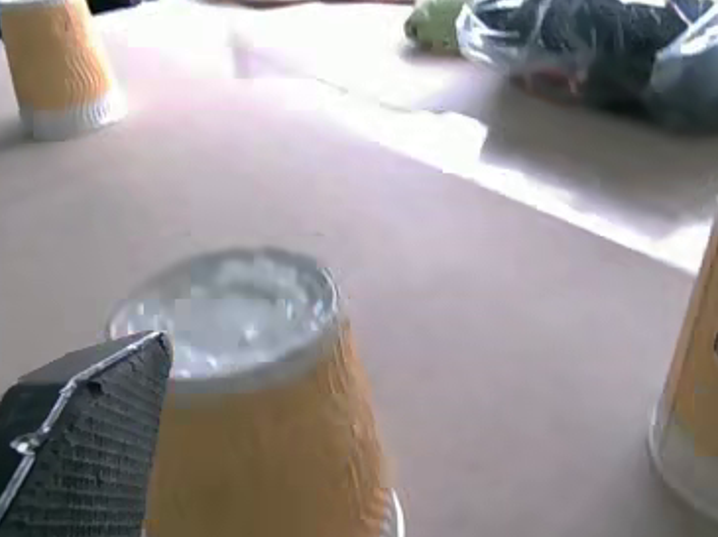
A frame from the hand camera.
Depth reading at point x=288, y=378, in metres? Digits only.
0.168
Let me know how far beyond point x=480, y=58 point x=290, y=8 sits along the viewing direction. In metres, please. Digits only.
0.270
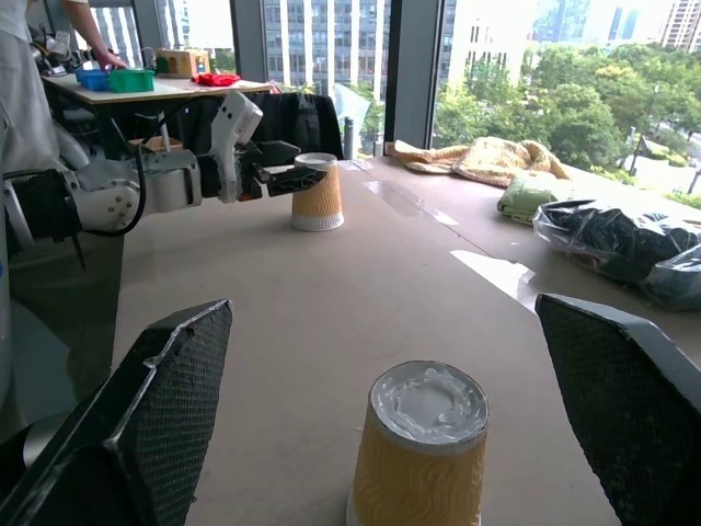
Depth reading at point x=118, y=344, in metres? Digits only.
0.361
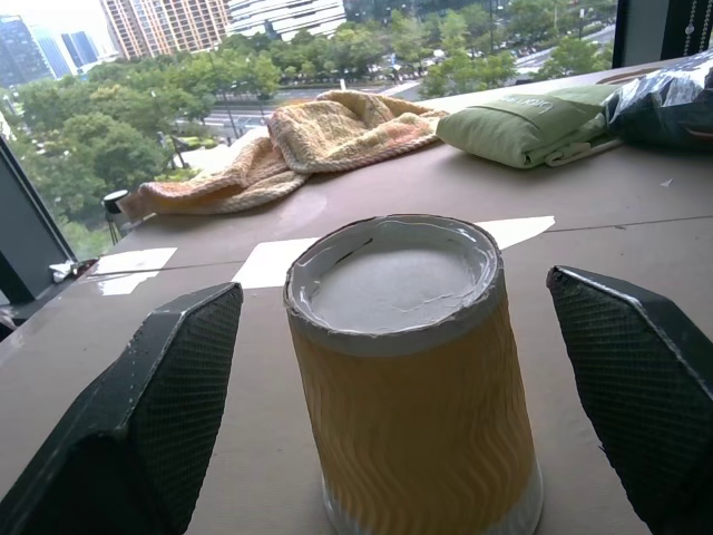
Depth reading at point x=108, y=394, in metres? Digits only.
0.060
